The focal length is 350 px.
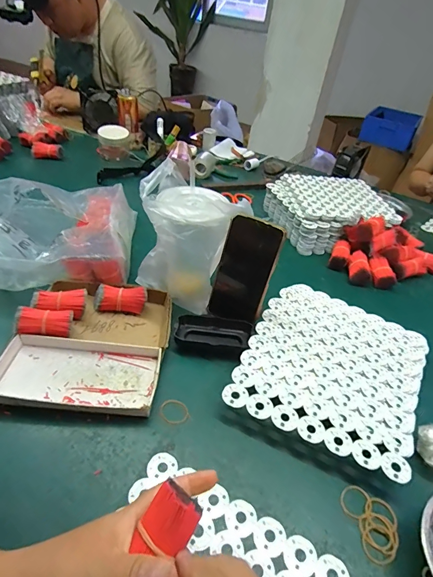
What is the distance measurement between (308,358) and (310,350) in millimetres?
15

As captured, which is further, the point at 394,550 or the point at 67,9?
the point at 67,9

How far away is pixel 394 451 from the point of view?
0.39 metres

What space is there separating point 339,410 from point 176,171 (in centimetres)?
40.4

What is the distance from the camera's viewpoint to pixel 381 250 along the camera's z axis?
69.5 cm

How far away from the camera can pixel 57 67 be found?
126.0cm

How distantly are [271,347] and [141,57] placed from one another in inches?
42.76

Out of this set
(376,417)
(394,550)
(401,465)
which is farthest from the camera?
(376,417)

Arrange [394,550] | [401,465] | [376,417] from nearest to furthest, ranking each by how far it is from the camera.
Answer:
[394,550]
[401,465]
[376,417]

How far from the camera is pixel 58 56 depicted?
48.89 inches

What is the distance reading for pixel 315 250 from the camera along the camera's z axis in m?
0.73

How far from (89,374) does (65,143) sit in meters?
0.86

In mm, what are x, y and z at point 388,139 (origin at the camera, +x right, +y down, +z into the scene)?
(1118, -970, 2302)

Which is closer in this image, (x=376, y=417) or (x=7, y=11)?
(x=376, y=417)

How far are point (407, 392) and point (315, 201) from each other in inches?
17.46

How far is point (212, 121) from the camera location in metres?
2.33

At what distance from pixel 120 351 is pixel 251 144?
187.3 centimetres

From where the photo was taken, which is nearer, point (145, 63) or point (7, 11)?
point (7, 11)

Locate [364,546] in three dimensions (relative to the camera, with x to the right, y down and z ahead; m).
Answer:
(0.142, 0.248, 0.340)

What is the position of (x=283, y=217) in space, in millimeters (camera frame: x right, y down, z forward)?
(147, -158, 782)

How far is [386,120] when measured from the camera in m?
2.27

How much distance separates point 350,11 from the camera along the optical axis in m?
1.59

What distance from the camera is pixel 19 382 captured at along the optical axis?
1.381ft
